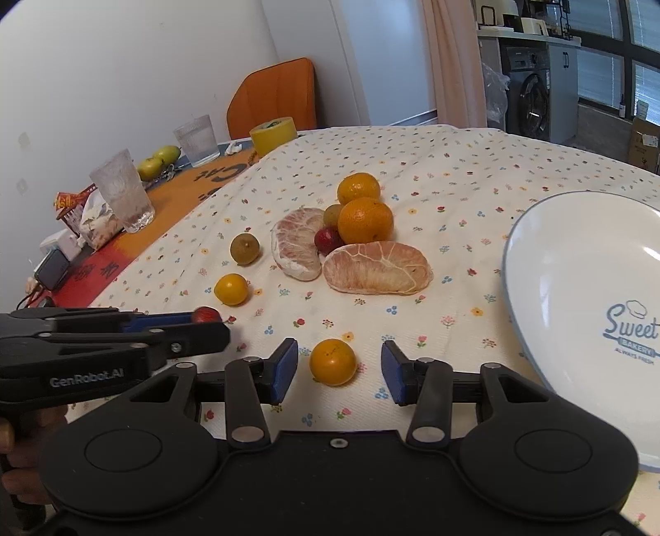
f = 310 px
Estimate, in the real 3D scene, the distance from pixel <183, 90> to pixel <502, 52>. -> ~56.2in
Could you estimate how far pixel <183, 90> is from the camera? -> ~37.8in
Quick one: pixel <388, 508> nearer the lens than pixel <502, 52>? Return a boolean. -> true
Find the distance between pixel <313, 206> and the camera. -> ~12.1in
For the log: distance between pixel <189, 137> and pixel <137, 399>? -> ~25.1in
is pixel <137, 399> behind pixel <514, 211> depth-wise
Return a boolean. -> false
